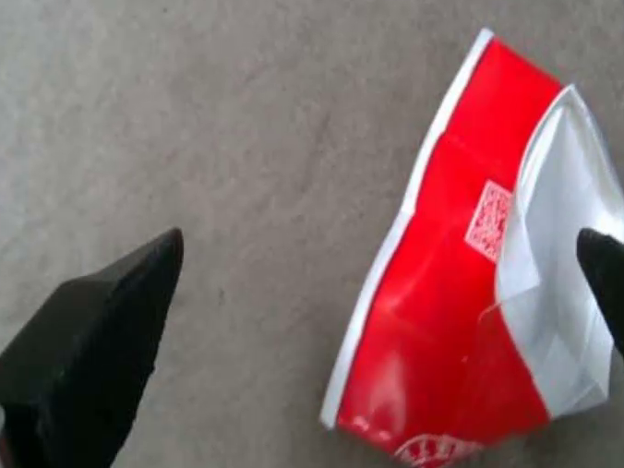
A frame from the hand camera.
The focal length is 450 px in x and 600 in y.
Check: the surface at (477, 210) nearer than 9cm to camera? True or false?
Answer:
False
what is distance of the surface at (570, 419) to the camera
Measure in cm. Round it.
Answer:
The estimated depth of the surface at (570, 419) from the camera is 19cm.
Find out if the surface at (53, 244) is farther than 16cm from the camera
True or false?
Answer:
True
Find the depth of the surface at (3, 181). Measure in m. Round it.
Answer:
The surface at (3, 181) is at a depth of 0.23m.
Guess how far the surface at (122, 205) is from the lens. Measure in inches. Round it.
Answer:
Looking through the camera, the surface at (122, 205) is about 9in away.
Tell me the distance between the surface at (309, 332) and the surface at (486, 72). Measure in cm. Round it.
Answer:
The vector from the surface at (309, 332) to the surface at (486, 72) has a length of 12cm.
